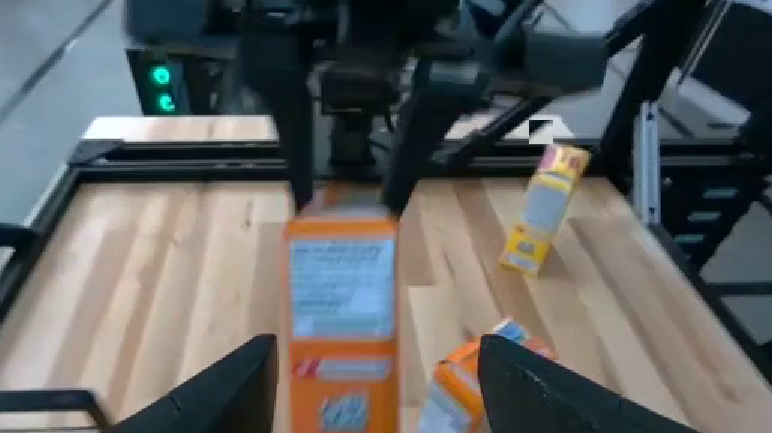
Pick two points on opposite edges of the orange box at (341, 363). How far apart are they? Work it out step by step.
Real size ≈ 3.9 cm
Opposite edges: (289, 364), (396, 363)
Size in the image = sqrt((396 - 289)^2 + (364 - 363)^2) = 107 px
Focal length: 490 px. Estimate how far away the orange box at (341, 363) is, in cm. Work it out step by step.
Depth = focal length * real size / size in the image = 490 * 3.9 / 107 = 17.9 cm
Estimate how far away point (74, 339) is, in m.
0.469
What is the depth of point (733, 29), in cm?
283.8
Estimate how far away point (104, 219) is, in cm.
60.1
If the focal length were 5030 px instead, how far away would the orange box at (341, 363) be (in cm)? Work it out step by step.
Depth = focal length * real size / size in the image = 5030 * 3.9 / 107 = 183.3 cm
